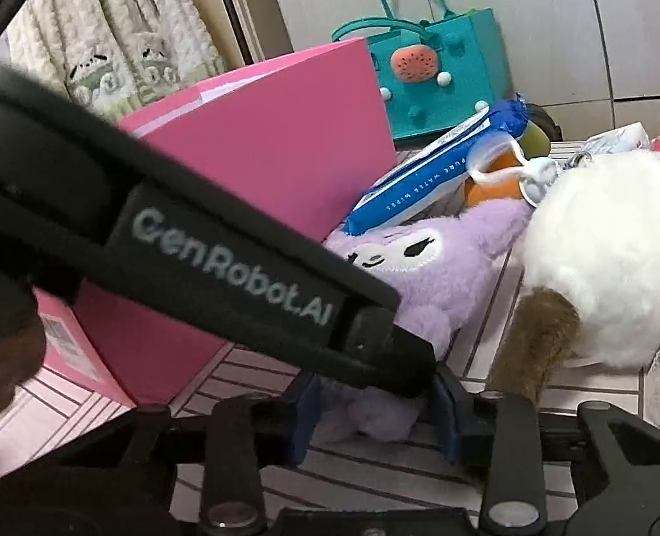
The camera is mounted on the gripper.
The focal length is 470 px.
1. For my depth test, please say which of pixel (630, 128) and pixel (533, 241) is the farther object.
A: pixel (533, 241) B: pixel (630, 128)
B
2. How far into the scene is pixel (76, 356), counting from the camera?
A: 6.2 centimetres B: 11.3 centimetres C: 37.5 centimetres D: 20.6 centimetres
D
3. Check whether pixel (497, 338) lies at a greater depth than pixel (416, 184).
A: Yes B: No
B
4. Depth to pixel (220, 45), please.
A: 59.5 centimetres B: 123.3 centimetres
B
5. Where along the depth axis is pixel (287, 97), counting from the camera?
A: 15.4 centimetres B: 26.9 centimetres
B
